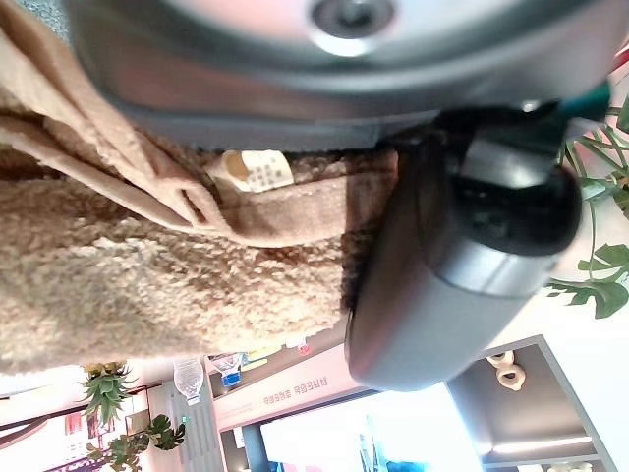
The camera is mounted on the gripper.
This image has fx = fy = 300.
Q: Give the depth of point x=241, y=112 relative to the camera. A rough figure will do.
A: Approximately 6 cm.
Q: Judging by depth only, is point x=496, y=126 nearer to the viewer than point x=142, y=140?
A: Yep.
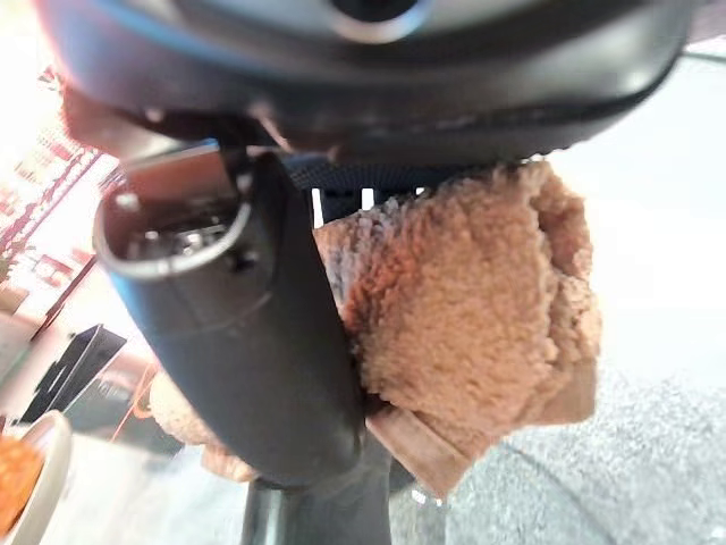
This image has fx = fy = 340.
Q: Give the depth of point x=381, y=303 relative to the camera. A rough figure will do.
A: Approximately 7 cm.
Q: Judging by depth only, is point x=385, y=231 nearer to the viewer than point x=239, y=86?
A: Nope.
